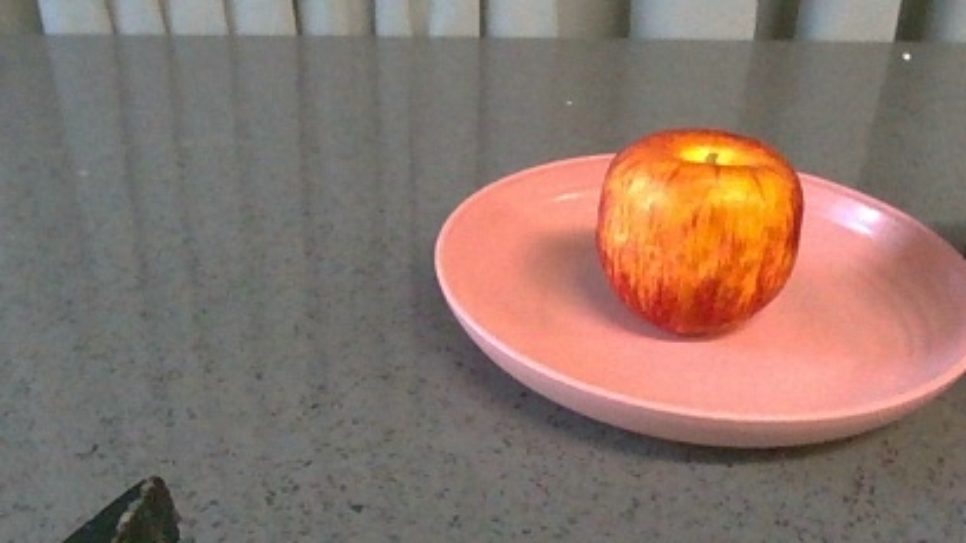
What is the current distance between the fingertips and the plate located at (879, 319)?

around 0.284 meters

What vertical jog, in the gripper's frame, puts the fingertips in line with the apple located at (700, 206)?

down: 0.058 meters

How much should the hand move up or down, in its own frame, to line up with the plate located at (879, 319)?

down: 0.113 meters

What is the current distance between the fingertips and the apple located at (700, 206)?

around 0.216 meters

